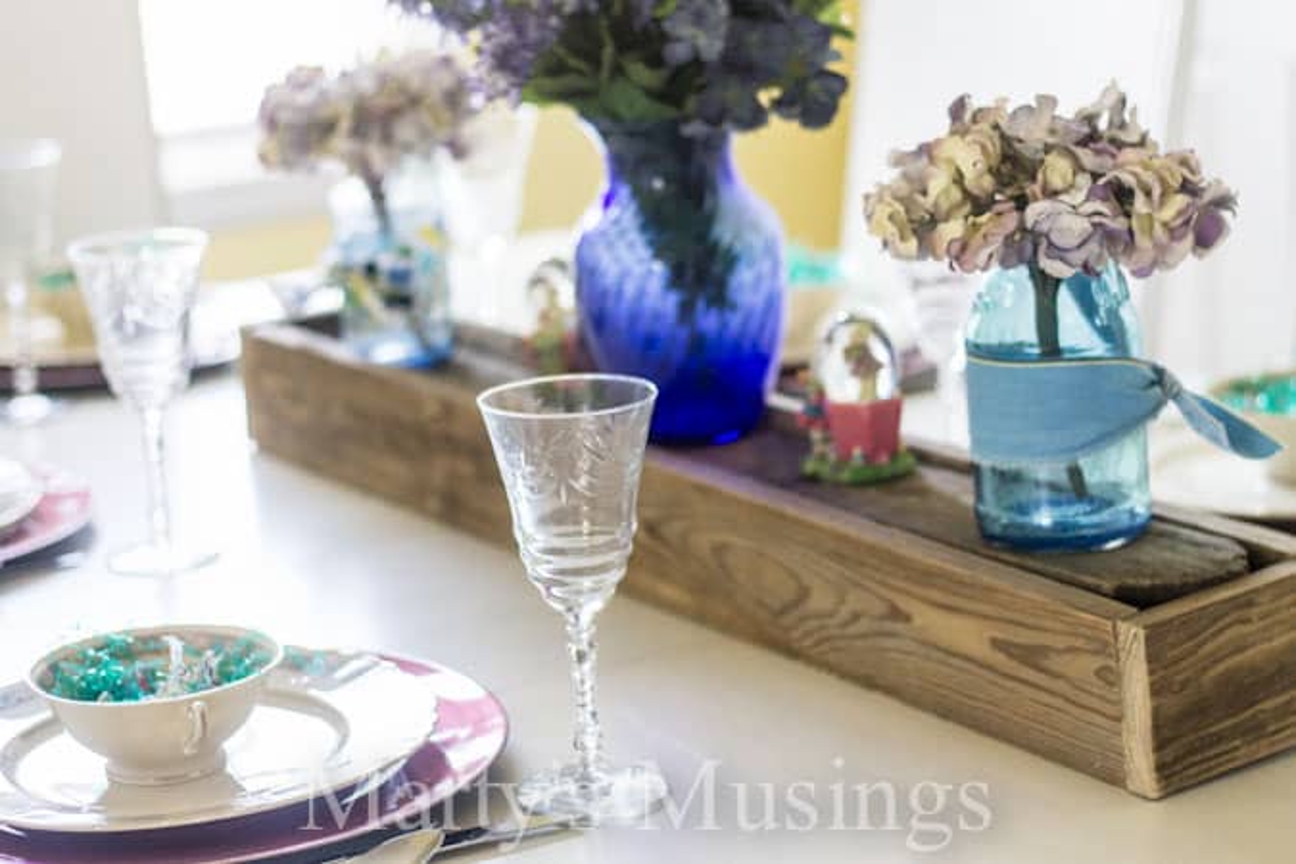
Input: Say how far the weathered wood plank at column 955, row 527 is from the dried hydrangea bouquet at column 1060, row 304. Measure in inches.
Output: 5.2 inches
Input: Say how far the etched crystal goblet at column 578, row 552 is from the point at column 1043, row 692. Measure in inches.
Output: 8.7 inches
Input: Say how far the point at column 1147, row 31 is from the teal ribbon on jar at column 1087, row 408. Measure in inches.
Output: 32.0 inches
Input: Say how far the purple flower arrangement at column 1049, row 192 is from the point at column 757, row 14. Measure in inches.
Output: 12.5 inches
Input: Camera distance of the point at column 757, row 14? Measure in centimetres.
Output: 163.8 centimetres
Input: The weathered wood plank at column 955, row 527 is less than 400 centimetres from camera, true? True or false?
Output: true
